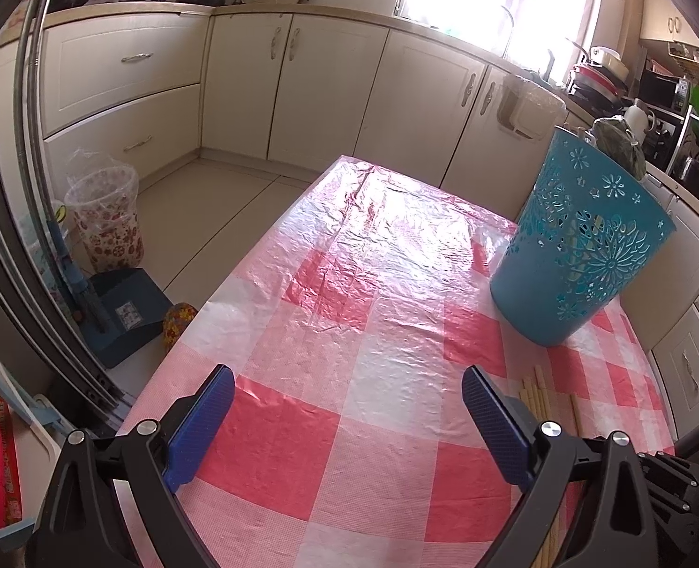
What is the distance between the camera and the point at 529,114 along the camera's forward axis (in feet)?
2.281

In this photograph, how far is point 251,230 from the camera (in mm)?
913

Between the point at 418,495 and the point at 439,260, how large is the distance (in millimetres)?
195

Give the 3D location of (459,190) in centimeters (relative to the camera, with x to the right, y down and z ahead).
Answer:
(44.5, -38.0, 106.5)

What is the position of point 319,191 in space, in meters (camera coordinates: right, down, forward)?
(-0.029, -0.089, 0.268)

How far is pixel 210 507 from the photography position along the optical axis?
0.265 ft

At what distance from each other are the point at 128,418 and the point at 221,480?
0.165 ft

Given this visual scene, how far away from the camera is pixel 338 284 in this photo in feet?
0.643

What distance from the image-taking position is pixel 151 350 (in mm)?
528

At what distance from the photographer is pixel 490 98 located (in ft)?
2.603

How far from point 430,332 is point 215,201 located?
1.030m

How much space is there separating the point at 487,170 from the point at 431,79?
16.25 inches

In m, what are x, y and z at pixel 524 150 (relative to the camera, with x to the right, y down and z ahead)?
(0.674, -0.515, 0.873)

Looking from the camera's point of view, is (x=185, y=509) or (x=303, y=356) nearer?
(x=185, y=509)

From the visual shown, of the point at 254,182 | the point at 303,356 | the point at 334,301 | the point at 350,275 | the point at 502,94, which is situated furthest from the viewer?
the point at 254,182

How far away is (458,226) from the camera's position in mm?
310

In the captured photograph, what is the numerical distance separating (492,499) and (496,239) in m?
0.290

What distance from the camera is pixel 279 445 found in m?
0.111

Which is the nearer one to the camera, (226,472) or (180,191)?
(226,472)

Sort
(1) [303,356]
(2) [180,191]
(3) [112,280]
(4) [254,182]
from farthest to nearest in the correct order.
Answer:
(4) [254,182]
(2) [180,191]
(3) [112,280]
(1) [303,356]

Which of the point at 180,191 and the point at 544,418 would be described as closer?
the point at 544,418

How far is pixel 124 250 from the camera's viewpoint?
1.942 ft

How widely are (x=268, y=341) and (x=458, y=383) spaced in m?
0.116
